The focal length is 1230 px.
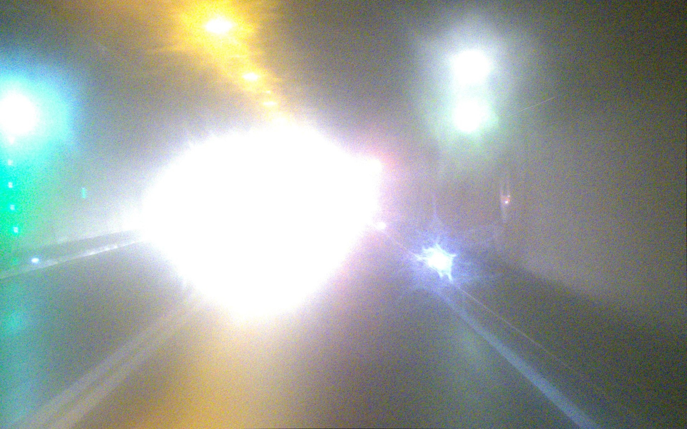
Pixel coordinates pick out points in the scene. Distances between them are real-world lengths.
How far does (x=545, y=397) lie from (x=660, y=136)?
4593mm

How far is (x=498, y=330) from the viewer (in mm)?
13705

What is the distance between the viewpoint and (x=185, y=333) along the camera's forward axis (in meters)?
13.2

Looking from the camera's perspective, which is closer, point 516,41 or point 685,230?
point 685,230

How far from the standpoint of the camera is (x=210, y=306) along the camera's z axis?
1643cm

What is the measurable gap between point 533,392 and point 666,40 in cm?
467

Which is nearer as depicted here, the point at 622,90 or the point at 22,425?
the point at 22,425

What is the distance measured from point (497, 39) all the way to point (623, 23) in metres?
8.80

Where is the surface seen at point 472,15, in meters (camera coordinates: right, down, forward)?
(2.50, -3.68, 23.37)

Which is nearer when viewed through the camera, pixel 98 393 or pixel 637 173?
pixel 98 393

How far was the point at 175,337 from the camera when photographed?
12.8m

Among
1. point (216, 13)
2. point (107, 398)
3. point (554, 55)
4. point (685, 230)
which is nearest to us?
point (107, 398)

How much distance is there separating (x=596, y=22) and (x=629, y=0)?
5.65 ft

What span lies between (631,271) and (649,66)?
226cm

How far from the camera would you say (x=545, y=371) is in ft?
34.6

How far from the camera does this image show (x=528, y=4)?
18.4m

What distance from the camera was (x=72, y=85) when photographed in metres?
31.2

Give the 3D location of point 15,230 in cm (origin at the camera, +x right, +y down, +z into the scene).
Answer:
(-708, 44, 2670)

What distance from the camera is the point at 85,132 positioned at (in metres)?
34.2

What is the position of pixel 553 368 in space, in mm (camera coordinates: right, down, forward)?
(1822, 1352, 10518)

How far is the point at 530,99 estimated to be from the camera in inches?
837

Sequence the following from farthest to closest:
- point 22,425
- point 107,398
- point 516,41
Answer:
point 516,41 > point 107,398 > point 22,425

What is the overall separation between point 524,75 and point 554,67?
3037 millimetres
